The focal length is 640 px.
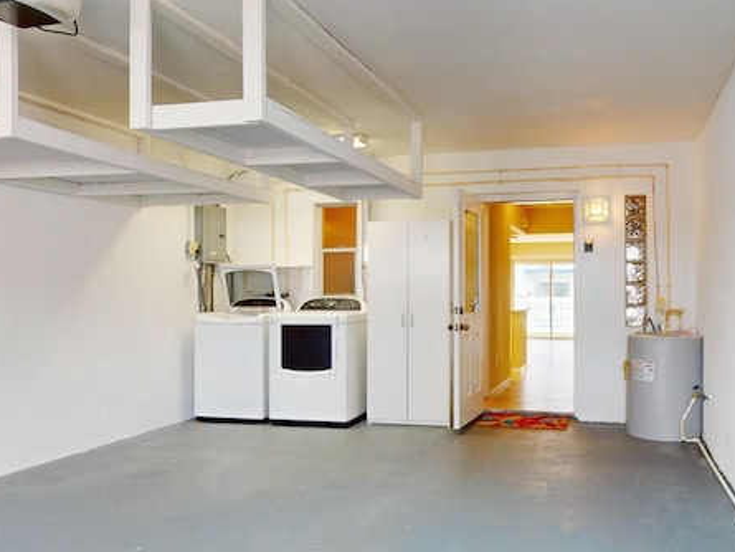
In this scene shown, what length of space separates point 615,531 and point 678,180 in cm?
379

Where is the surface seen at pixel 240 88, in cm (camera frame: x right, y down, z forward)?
(-86, -128, 452)

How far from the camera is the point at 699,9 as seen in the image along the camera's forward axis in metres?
3.08

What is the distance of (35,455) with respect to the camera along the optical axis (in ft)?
15.7

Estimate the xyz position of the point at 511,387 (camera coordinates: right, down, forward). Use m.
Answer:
(1.85, 1.43, 8.05)

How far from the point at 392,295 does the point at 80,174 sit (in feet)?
9.28

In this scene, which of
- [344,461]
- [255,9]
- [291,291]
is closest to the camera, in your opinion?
[255,9]

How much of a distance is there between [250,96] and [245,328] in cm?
353

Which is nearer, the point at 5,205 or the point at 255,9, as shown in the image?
the point at 255,9

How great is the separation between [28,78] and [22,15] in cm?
183

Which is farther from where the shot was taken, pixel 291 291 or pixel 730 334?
pixel 291 291

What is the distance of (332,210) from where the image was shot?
6.93 metres

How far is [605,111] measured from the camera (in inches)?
190

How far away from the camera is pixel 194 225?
6429 mm

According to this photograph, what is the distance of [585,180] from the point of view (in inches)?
236

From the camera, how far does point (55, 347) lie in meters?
4.99

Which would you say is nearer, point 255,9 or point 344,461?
point 255,9

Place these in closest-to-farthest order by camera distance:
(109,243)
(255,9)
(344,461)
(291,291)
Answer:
(255,9) < (344,461) < (109,243) < (291,291)

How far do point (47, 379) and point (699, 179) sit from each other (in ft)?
18.0

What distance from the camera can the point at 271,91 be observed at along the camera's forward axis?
4.71 metres

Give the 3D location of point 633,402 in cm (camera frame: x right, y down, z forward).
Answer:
(228, 108, 528)

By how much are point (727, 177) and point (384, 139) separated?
120 inches

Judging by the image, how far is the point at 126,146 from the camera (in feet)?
19.0
